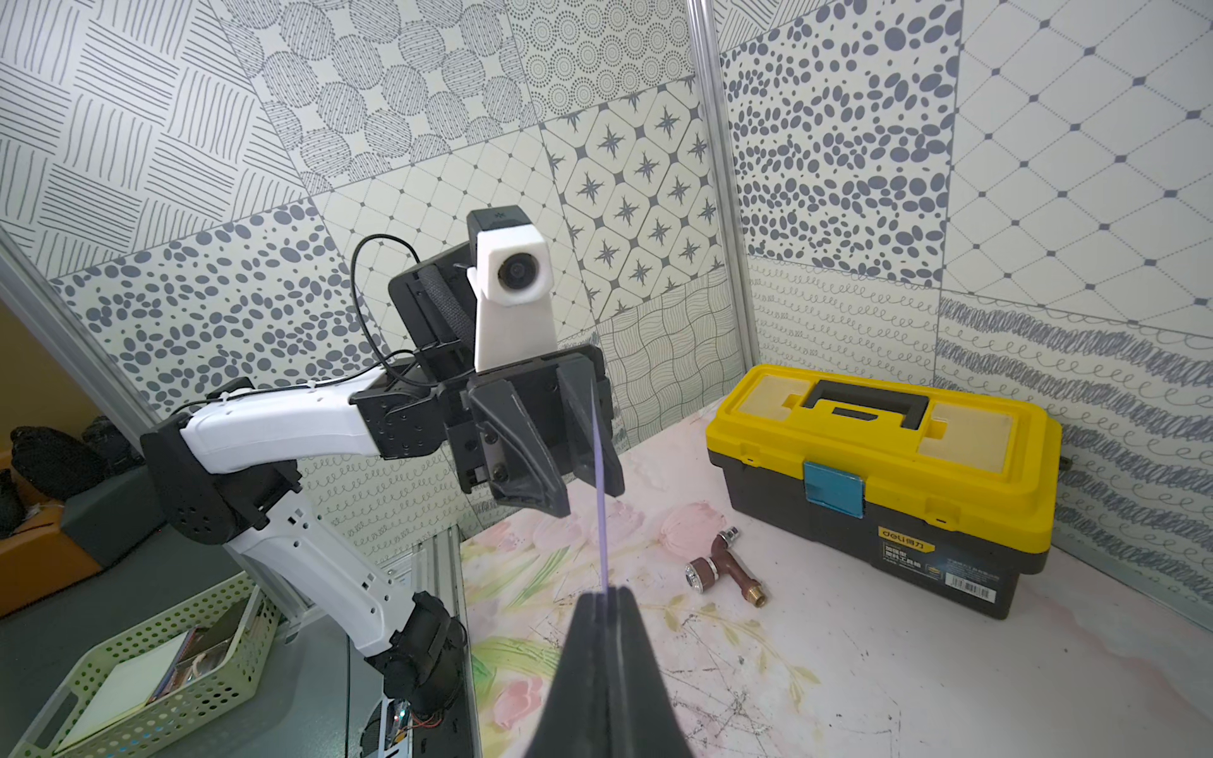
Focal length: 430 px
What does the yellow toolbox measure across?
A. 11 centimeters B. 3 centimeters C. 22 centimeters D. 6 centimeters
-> C. 22 centimeters
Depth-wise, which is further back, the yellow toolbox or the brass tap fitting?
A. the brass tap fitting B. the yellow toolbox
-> A. the brass tap fitting
